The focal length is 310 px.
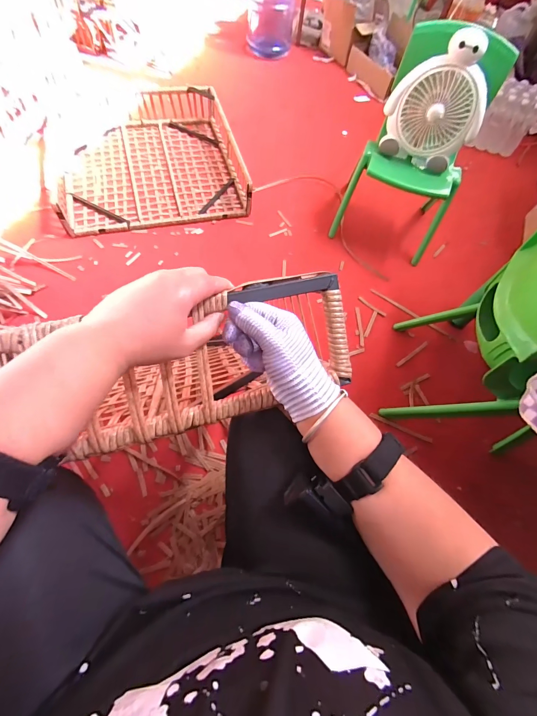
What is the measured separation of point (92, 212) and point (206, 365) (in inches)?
47.10

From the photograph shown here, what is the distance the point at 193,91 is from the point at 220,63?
2.079 ft

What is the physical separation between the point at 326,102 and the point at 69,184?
142.4cm

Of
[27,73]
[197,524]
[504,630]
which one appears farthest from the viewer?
[27,73]

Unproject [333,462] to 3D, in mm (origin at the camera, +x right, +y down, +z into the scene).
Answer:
(61, 97, 290)

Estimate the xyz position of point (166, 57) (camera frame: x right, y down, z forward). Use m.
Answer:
(-0.579, -1.698, 1.761)

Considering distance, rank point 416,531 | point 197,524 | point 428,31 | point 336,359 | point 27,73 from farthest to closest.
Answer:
point 27,73 → point 428,31 → point 197,524 → point 336,359 → point 416,531

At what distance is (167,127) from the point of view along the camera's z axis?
1.462m

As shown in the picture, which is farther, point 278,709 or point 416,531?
point 416,531

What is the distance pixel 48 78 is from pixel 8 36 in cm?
19.9

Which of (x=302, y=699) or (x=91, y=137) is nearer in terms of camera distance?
(x=302, y=699)

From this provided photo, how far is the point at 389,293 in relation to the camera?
1.093 m

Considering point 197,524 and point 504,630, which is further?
point 197,524

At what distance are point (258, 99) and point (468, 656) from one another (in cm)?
215.9

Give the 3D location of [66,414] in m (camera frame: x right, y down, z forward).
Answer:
(-0.133, 0.037, 0.206)

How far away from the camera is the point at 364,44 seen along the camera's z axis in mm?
1820

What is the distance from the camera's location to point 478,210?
4.404ft

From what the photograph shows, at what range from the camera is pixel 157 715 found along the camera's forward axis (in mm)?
168

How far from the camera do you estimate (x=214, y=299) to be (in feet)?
1.019

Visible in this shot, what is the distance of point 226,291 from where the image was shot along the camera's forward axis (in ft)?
1.033

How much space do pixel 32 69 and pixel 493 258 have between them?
1.951 meters

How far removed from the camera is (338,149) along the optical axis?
1475 millimetres

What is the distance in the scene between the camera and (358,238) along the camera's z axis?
121.0cm
